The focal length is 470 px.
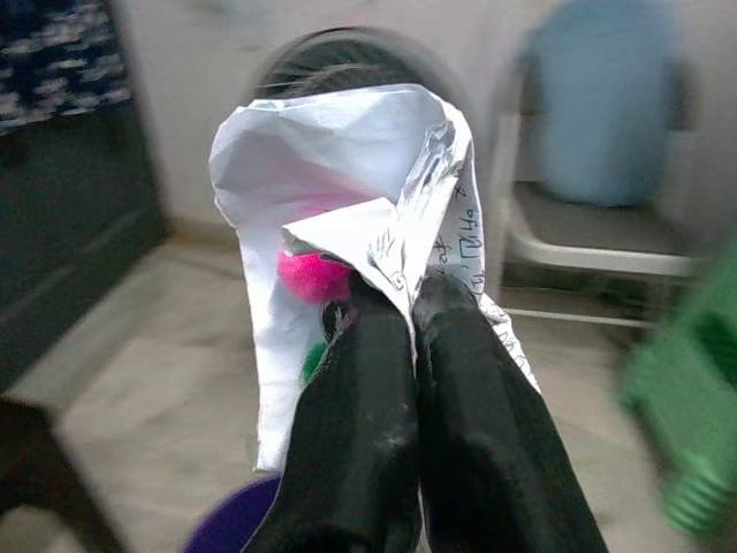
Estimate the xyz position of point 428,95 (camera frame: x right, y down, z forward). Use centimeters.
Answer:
(1.2, -3.6, 9.3)

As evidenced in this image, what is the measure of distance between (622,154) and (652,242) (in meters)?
0.204

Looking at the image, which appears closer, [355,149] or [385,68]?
[355,149]

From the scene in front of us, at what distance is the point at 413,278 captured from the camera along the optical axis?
0.087 meters

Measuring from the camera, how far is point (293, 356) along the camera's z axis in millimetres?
119

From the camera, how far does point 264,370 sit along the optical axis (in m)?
0.119

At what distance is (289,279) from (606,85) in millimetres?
1061

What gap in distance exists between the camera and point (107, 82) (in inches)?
40.62

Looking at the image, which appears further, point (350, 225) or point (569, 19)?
point (569, 19)

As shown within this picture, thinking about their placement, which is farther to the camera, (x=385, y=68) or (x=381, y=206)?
(x=385, y=68)

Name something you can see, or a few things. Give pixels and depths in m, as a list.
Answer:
- crumpled white wrapper [347,173]: 0.101 m

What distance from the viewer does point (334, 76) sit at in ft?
1.622

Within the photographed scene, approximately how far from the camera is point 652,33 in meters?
0.925

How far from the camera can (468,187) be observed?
0.104 m

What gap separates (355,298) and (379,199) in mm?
30

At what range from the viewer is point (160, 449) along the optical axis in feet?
3.016

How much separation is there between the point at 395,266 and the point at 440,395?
30 mm

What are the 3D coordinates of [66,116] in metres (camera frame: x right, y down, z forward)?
(-0.643, -0.339, 1.006)
